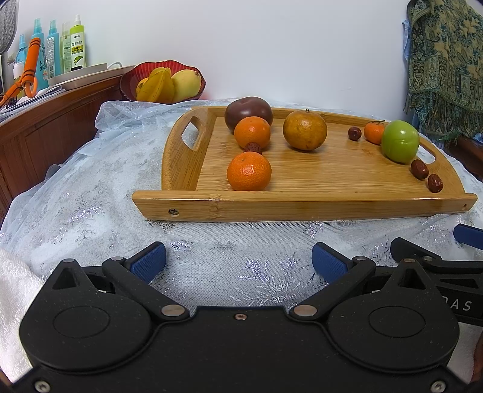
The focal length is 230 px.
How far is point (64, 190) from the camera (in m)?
0.217
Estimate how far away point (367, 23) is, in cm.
50.0
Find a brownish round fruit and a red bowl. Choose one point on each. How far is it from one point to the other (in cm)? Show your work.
Brownish round fruit: at (304, 127), depth: about 24.2 cm
Red bowl: at (129, 81), depth: about 48.0 cm
Difference in the image plane: about 41.4 cm
Depth difference = 48.0 - 24.2 = 23.8 cm
Distance = sqrt(difference in the image plane^2 + depth difference^2) = sqrt(41.4^2 + 23.8^2) = 47.8 cm
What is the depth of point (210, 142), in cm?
28.2
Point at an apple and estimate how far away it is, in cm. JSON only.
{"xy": [400, 144], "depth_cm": 23.9}
